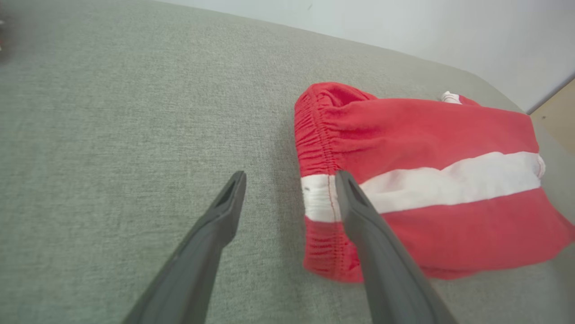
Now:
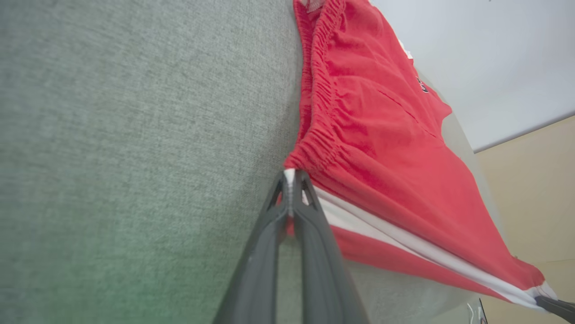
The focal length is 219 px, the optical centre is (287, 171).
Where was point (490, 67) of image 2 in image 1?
[506, 25]
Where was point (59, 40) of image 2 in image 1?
[131, 255]
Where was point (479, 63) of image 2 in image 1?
[492, 27]
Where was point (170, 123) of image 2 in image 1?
[230, 283]
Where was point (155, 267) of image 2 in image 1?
out of view
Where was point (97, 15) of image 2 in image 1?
[150, 216]
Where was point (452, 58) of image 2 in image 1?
[460, 35]
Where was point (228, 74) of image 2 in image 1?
[260, 209]
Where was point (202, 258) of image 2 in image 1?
out of view
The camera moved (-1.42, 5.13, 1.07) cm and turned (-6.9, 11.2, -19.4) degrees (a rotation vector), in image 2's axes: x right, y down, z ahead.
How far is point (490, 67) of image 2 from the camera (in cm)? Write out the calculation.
Same point in image 1: (506, 25)
Lens distortion: too large to triangulate
Depth by eye ≈ 70.7 cm
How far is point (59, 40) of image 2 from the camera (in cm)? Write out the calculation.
Same point in image 1: (131, 255)
Lens distortion: too large to triangulate
Depth by eye ≈ 8.2 cm
